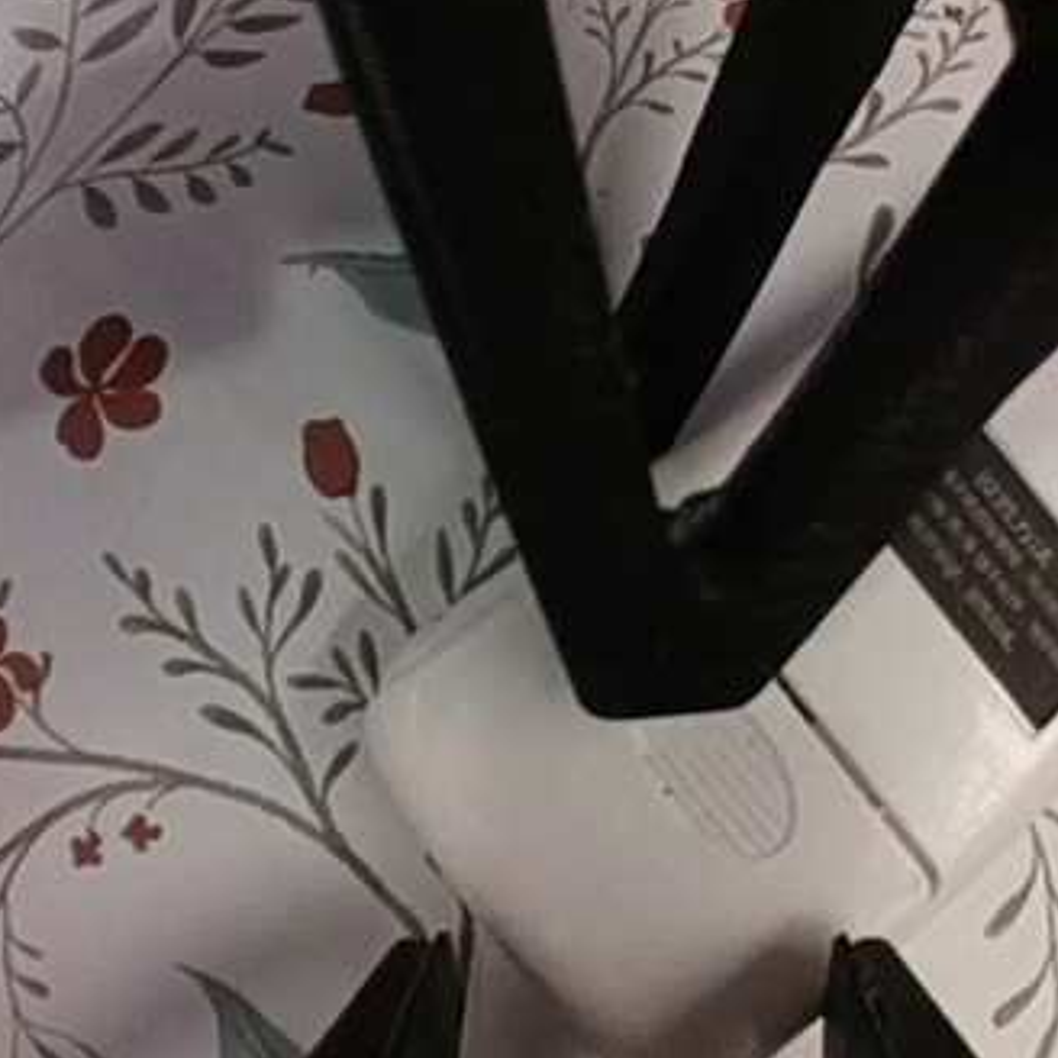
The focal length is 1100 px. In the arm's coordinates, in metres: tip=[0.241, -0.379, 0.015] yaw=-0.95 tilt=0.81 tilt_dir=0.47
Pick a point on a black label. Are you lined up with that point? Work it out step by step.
Black label: pixel (982, 543)
Where the gripper would land if lowered straight down: (642, 997)
Offset right in the picture ≈ 0.034 m
Offset up in the picture ≈ 0.044 m
Picture right, in the arm's axes = (cos(yaw), sin(yaw)) = (cos(-0.95), sin(-0.95)) = (0.582, -0.813)
Picture up, in the arm's axes = (-sin(yaw), cos(yaw)) = (0.813, 0.582)
Move = offset right × picture right + offset up × picture up = 0.034 × (0.582, -0.813) + 0.044 × (0.813, 0.582) = (0.056, -0.002) m
New position = tip + move = (0.241, -0.379) + (0.056, -0.002) = (0.297, -0.381) m
Length of the move = √(0.056² + (-0.002)²) = 0.056 m
Lined up (within 0.02 m)? 0.056 ≥ 0.02, so no
